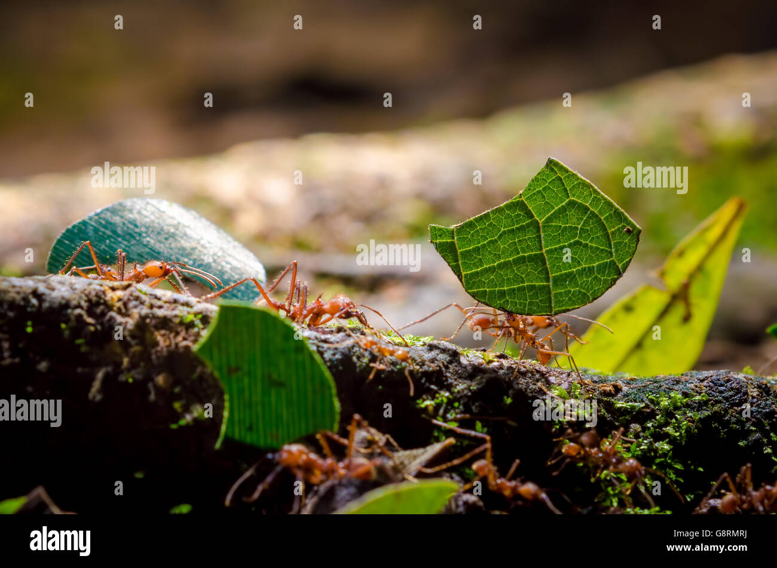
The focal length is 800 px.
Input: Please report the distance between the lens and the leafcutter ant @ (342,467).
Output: About 48 millimeters from the camera.
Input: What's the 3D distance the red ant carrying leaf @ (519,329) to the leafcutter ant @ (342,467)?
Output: Roughly 22 millimeters in a straight line.
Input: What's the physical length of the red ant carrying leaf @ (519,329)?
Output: 17 millimeters, roughly.
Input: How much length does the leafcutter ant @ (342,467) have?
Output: Estimated 13 millimeters.
